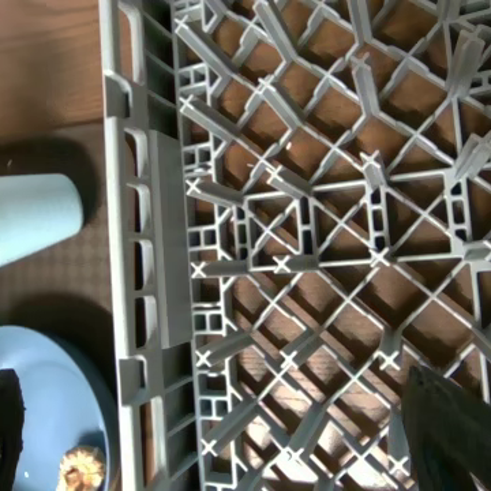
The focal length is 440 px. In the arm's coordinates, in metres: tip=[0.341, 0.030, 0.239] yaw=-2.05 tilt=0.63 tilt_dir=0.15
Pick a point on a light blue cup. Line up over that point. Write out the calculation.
Light blue cup: pixel (32, 203)
Going straight down, the gripper lands at: (351, 312)
Offset right in the image ≈ -0.244 m
Offset up in the image ≈ 0.083 m
Image right, in the arm's axes = (cos(yaw), sin(yaw)) = (cos(-2.05), sin(-2.05)) = (-0.461, -0.887)
Image up, in the arm's axes = (-sin(yaw), cos(yaw)) = (0.887, -0.461)
Move = offset right * image right + offset up * image up = -0.244 * (-0.461, -0.887) + 0.083 * (0.887, -0.461) = (0.186, 0.178) m
New position = tip + move = (0.341, 0.030) + (0.186, 0.178) = (0.527, 0.208) m
Length of the move = sqrt(0.186^2 + 0.178^2) = 0.257 m
Already lined up (within 0.02 m)? 0.257 >= 0.02, so no
